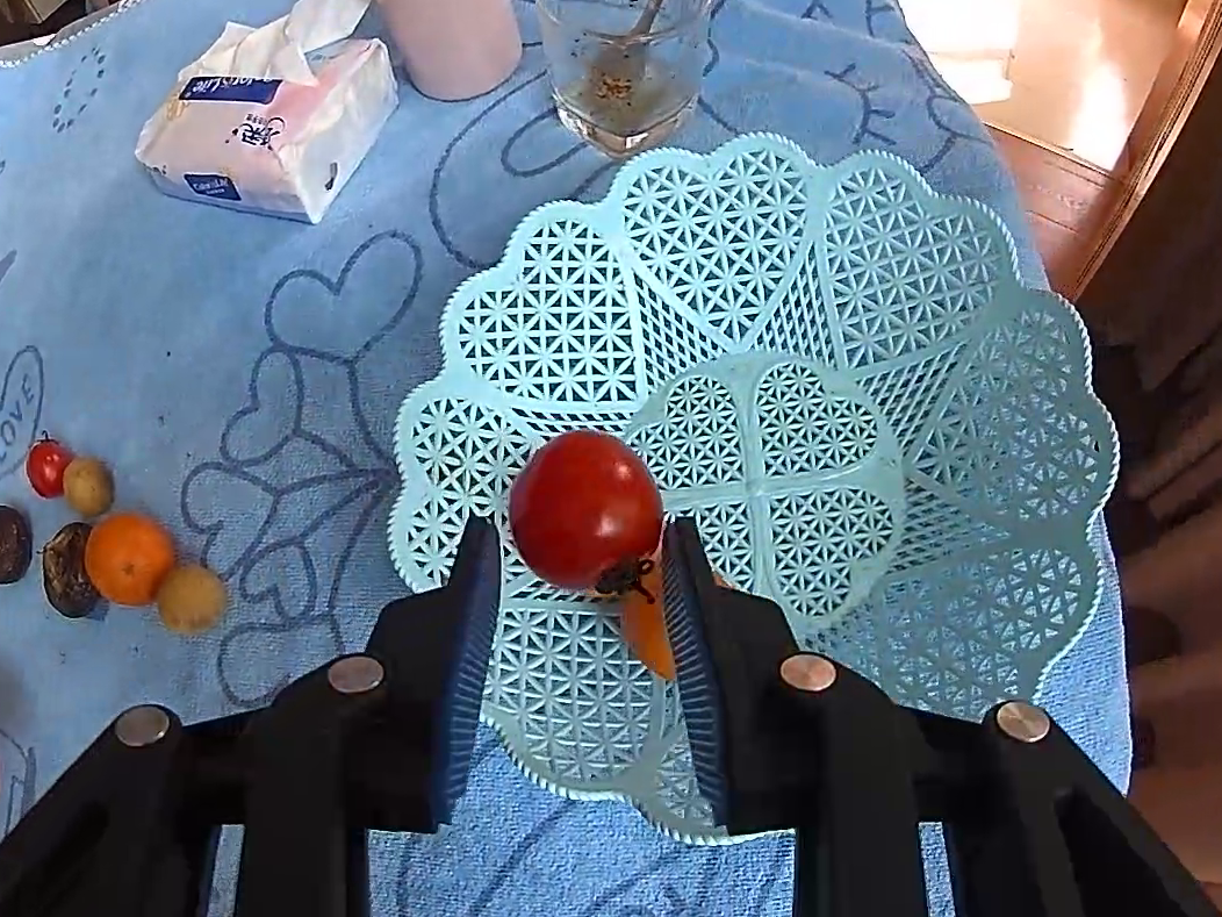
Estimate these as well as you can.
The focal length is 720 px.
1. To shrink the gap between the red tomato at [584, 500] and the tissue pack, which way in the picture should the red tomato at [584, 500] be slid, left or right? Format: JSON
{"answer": "left"}
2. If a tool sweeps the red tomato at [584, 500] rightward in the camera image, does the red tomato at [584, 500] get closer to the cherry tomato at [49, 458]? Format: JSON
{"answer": "no"}
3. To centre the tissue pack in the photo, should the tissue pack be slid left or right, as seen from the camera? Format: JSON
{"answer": "right"}
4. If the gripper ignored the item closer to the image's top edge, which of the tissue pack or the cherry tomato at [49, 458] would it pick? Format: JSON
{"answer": "the cherry tomato"}
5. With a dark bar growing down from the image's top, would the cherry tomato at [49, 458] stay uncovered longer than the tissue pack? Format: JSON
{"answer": "yes"}
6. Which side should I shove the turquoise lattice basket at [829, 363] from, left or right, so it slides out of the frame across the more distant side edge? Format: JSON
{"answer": "right"}
